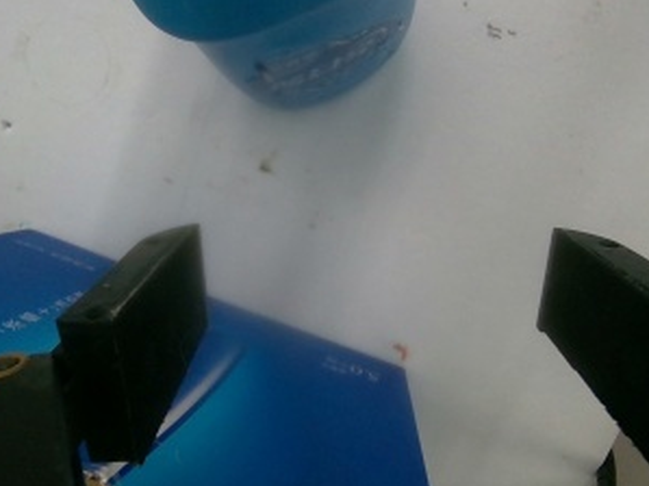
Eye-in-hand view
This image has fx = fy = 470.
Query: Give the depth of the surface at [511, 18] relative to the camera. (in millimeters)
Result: 248 millimeters
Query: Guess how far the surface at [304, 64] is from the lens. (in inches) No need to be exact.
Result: 7 inches
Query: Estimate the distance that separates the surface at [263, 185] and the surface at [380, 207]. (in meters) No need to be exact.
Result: 0.07 meters
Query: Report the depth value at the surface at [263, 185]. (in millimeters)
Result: 271 millimeters
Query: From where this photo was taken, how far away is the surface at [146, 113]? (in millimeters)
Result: 268 millimeters
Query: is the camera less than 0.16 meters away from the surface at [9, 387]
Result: yes
